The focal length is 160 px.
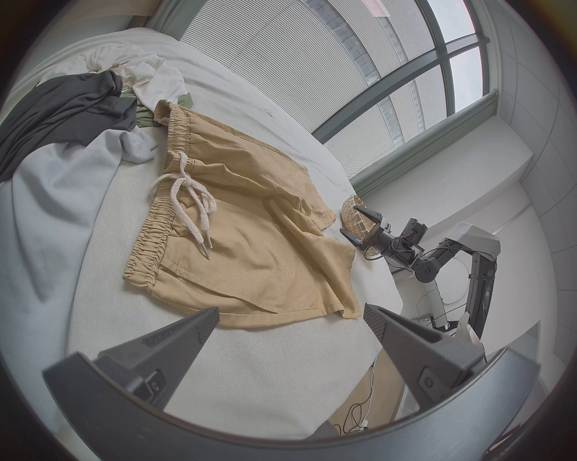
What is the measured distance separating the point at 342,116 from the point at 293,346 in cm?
158.2

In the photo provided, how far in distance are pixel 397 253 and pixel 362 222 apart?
0.537 ft

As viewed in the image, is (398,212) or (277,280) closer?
(277,280)

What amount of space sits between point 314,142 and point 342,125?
0.413 meters

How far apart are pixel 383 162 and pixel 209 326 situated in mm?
2003

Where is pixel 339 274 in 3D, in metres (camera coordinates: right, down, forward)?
(0.112, 0.094, 0.320)

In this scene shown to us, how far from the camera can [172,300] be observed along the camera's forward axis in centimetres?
11.5

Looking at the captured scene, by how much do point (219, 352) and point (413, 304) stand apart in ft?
9.657

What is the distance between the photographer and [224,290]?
159 mm

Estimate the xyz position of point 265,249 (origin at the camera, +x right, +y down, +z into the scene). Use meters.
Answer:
(-0.035, 0.030, 0.245)

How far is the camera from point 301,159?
1.870 feet

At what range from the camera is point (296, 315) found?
0.224 metres

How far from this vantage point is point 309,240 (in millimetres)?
284

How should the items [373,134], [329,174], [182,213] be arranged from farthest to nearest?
[373,134] > [329,174] > [182,213]

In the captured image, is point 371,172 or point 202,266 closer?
point 202,266

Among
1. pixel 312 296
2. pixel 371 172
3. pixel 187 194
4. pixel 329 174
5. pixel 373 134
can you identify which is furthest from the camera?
pixel 371 172

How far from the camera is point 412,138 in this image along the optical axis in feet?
4.262

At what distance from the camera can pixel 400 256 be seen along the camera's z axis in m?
0.353

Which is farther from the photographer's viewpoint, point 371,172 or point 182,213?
point 371,172

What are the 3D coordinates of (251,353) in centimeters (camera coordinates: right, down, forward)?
(-4.2, 14.3, 14.9)

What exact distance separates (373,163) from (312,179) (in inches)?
58.53

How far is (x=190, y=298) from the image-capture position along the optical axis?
4.96 inches

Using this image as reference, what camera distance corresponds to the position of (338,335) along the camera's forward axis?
26.9 centimetres
